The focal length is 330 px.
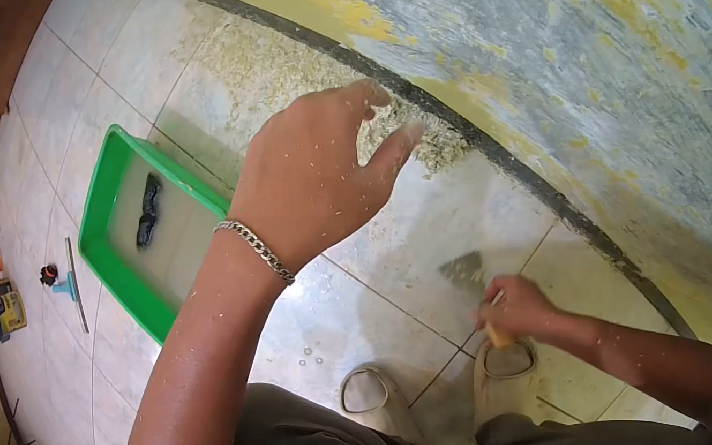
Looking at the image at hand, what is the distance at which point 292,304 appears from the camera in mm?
590

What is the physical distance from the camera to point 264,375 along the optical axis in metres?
0.614

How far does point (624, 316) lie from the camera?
18.10 inches

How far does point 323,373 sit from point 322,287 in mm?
171

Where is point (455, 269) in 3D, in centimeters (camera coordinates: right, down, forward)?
(15.7, 7.3, 50.2)

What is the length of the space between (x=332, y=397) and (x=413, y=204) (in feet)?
1.303

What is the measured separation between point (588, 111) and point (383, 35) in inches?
8.81

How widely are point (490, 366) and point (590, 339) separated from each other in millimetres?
241

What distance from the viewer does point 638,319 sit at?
452mm

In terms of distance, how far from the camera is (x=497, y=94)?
27.9 cm

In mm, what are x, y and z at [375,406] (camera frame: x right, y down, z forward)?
(27, 319, 510)

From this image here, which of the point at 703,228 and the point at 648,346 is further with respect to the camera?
the point at 648,346

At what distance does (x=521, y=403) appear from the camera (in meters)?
0.432

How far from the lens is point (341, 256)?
0.563 meters

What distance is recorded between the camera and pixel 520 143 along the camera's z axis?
35.7 cm

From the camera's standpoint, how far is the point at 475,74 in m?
0.268

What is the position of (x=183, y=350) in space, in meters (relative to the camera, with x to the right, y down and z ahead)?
(-0.097, 0.066, 0.153)

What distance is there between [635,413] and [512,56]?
2.584 feet

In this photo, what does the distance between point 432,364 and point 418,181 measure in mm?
326
